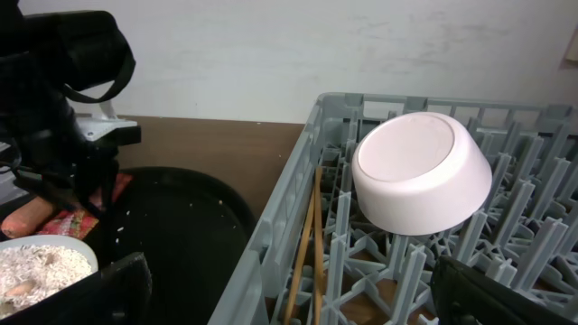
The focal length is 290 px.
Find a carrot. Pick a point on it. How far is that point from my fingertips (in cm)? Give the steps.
Where the fingertips would meet: at (285, 269), depth ~ 9.5 cm
Carrot: at (27, 218), depth ~ 33.9 cm
Ahead = object depth - fingertip depth = 33.9 - 9.5 = 24.4 cm
Right of the fingertips ~ -30.2 cm
Down from the fingertips ~ 3.1 cm
Total distance = sqrt(ahead**2 + right**2 + down**2) = sqrt(24.4**2 + (-30.2)**2 + 3.1**2) = 38.9 cm
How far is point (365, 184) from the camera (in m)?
0.26
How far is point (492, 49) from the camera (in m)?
0.51
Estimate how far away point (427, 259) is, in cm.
28.9
